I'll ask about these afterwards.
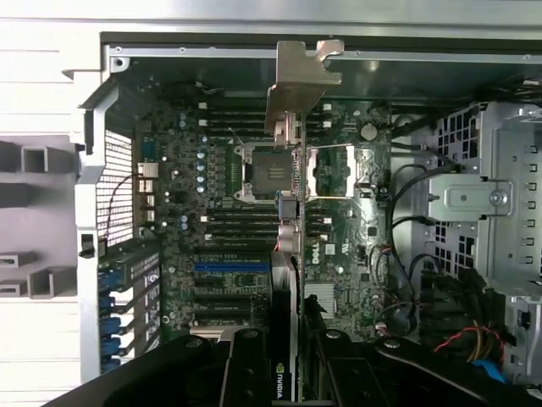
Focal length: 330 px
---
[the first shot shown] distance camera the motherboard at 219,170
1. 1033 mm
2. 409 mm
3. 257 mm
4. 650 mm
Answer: 2.
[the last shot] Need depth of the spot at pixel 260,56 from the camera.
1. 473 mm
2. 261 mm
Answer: 2.
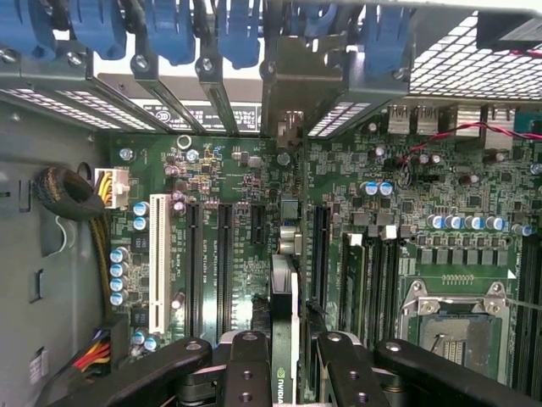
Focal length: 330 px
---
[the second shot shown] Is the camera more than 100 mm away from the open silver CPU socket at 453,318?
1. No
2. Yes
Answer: 2.
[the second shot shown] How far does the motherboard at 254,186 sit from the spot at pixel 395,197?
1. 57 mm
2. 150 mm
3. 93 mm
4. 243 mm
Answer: 3.
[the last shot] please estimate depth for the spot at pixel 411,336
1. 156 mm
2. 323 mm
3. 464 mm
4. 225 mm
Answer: 4.
